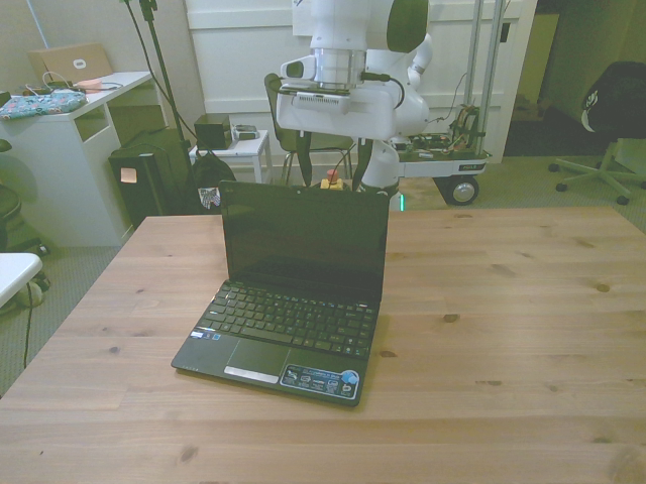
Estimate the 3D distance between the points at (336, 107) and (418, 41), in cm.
17.2
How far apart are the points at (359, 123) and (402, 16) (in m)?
0.171
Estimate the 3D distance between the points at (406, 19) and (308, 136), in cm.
23.0
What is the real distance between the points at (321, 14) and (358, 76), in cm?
9.7
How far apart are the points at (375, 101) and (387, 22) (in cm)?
13.0
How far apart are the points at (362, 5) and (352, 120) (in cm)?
15.5
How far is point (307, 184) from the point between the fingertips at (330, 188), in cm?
4.2
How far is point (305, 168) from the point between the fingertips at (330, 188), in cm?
5.5
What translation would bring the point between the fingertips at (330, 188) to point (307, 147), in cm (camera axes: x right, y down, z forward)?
-4.0, -6.5, -2.4
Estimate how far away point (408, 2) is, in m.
0.592
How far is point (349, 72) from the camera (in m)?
0.577
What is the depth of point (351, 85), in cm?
60.3
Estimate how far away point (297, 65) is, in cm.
60.1
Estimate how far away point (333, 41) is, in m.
0.560
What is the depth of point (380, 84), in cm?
59.4
